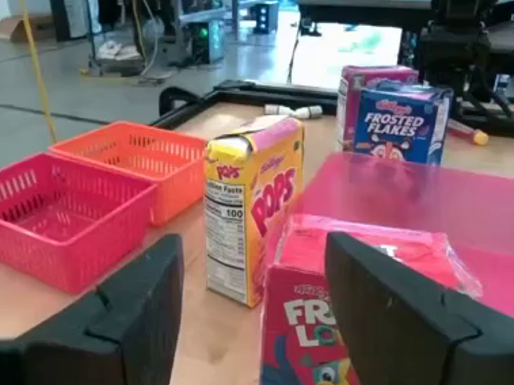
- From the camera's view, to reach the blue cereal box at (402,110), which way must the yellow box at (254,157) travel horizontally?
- right
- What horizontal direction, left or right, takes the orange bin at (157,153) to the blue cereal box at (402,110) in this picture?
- right
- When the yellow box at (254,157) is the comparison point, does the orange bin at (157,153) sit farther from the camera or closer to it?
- farther
